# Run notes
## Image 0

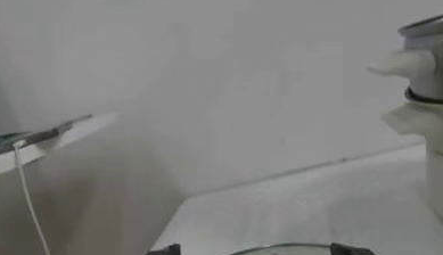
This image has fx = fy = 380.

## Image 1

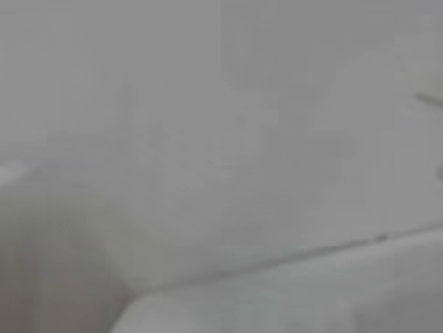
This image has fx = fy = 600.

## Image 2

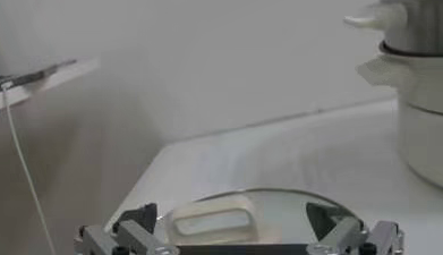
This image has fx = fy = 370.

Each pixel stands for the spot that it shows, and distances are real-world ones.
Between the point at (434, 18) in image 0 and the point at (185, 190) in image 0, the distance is 21 inches.
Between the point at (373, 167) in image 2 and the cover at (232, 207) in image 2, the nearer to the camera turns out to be the cover at (232, 207) in image 2.
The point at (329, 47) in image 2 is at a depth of 27 inches.
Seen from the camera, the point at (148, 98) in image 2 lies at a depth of 30 inches.
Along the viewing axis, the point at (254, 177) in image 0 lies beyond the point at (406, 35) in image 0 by 14 inches.
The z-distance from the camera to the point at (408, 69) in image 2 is 14 inches.
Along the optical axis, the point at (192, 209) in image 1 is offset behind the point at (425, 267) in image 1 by 6 inches.
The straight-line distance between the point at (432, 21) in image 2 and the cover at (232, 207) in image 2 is 10 inches.
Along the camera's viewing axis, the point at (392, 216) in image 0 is 18 inches out.
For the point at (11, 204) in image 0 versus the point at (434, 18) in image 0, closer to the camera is the point at (434, 18) in image 0.
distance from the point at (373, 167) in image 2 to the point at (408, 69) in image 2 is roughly 6 inches
